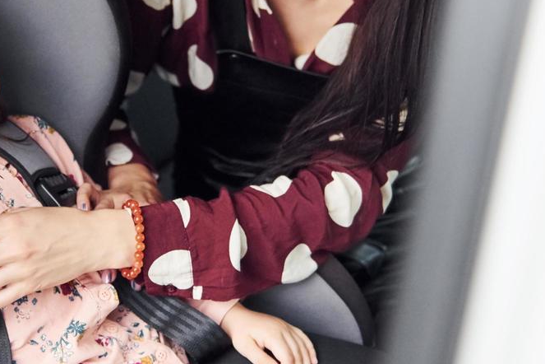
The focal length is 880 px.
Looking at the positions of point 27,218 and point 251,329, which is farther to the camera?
point 251,329

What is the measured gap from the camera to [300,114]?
4.15ft

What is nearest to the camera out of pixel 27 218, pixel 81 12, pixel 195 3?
pixel 27 218

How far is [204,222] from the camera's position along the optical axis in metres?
1.06

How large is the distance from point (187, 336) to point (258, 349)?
3.7 inches

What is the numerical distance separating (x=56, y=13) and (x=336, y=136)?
1.37 ft

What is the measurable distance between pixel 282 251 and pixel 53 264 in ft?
1.04

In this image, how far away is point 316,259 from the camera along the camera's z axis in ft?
4.03

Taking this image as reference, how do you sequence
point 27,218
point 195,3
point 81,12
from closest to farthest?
point 27,218 → point 81,12 → point 195,3

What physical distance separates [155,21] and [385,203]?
1.40 feet

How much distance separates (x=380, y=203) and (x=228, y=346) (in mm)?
287

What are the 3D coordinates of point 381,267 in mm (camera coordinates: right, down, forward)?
(187, 148, 1592)

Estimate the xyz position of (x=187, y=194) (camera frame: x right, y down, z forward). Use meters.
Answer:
(-0.15, 0.02, 1.58)

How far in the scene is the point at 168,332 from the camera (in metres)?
1.10

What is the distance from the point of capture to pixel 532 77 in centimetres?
47

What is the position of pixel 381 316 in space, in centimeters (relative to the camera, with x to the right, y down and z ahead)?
(17, 21, 143)

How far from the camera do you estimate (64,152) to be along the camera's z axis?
117 cm

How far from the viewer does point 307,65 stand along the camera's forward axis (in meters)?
1.30

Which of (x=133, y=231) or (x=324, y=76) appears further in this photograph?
(x=324, y=76)

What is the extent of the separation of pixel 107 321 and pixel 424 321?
25.1 inches

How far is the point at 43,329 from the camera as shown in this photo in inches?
39.5

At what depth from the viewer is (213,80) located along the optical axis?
52.9 inches

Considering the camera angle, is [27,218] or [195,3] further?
[195,3]
